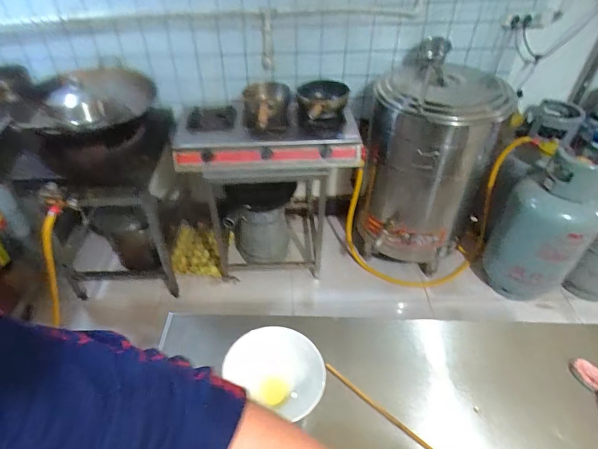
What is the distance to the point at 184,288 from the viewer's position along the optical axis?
1848 mm

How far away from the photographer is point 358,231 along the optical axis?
1.987 metres

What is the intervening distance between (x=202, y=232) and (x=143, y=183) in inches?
25.36

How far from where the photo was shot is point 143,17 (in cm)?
140.9

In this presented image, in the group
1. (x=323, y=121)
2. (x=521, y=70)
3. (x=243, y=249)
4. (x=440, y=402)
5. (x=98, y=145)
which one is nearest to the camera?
(x=440, y=402)

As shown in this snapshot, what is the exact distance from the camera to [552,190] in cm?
139.9

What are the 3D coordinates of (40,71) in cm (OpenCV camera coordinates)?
(-108.8, -64.1, 158.3)

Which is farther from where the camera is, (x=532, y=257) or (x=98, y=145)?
(x=532, y=257)

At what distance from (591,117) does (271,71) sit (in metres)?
1.381

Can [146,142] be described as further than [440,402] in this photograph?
Yes

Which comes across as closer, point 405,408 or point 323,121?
point 405,408

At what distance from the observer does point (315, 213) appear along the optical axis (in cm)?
217.0

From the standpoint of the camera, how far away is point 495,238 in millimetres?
1715

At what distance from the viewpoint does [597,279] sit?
64.88 inches

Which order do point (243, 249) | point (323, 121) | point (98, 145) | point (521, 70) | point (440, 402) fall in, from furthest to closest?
point (243, 249) → point (521, 70) → point (323, 121) → point (98, 145) → point (440, 402)

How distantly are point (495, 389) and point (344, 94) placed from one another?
1219 millimetres

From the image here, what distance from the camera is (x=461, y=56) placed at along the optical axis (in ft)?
5.102

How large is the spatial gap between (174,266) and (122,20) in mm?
1068

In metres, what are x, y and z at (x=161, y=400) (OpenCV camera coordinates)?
(-0.107, 0.136, 0.298)

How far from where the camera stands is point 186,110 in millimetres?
1628

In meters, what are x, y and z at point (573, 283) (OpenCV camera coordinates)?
(1.149, 0.250, 1.695)

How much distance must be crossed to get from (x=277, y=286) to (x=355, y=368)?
122.6cm

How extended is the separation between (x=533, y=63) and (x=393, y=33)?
1.972ft
